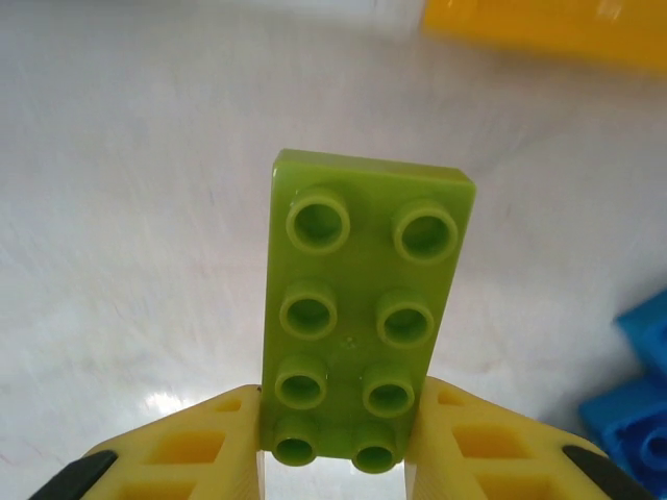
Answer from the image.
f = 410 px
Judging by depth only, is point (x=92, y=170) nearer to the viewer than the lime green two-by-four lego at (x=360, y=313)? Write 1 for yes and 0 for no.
0
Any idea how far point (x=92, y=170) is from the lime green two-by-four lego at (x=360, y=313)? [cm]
16.2
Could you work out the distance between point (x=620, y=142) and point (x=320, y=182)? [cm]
15.4
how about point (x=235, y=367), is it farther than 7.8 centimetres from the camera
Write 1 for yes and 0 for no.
1
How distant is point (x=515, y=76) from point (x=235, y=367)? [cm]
16.8
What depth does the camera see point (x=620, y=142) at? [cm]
15.9
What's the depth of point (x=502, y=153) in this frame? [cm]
16.4
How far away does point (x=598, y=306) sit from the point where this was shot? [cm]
16.3
